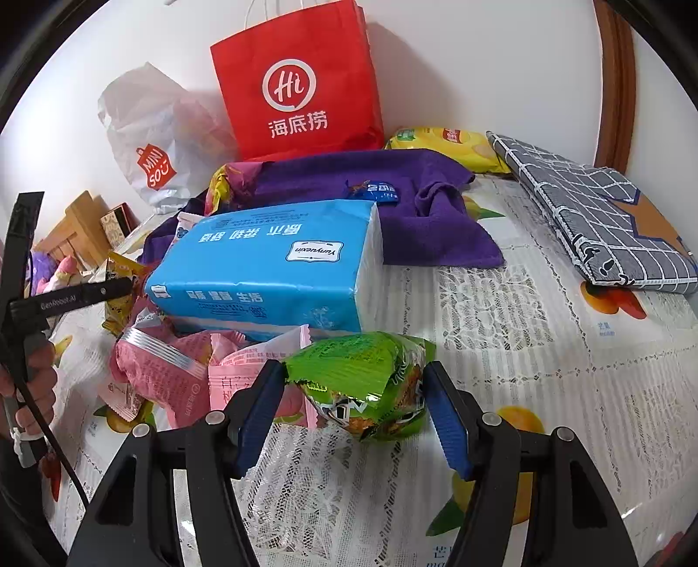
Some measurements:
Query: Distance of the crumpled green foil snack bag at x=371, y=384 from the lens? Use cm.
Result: 9.1 centimeters
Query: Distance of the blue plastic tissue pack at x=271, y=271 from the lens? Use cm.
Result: 12.8 centimeters
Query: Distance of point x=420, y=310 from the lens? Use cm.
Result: 17.2 centimeters
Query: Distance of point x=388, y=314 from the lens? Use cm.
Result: 17.3 centimeters
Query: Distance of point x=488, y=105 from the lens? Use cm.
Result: 33.3 centimeters
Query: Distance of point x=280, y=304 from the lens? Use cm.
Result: 13.0 centimeters
